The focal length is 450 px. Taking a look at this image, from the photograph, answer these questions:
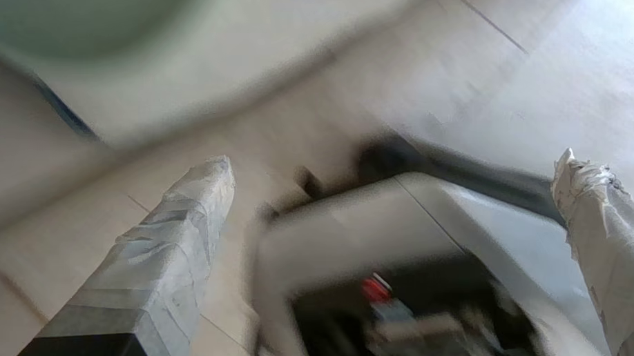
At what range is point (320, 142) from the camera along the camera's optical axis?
2.422ft

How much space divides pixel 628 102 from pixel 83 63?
59.5 cm

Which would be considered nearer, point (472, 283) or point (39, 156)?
point (39, 156)

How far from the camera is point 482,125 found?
619mm

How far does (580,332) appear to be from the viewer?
42.5 cm

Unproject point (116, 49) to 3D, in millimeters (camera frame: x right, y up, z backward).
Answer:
(-88, 57, -208)

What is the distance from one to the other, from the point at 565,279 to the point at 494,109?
27.1 centimetres

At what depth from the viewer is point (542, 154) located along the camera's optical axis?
0.601 m

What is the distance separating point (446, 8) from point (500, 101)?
5.68 inches

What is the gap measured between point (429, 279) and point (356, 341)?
0.155m

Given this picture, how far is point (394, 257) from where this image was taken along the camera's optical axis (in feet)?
1.595

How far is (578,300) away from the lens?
42.0 centimetres

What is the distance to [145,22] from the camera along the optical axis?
19.8 centimetres

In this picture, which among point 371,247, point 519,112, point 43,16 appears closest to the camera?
point 43,16

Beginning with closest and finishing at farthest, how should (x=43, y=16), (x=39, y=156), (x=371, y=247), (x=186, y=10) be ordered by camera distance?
(x=186, y=10) < (x=43, y=16) < (x=39, y=156) < (x=371, y=247)

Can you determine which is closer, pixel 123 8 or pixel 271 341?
pixel 123 8

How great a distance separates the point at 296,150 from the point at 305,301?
281mm

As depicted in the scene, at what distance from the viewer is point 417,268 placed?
0.481 meters

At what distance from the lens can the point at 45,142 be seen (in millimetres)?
266

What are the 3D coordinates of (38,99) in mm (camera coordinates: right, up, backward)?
(-159, 45, -272)

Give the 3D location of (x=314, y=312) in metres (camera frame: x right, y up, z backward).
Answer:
(-0.002, -0.176, -0.574)

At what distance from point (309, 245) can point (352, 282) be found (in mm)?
68

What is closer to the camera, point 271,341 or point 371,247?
point 371,247
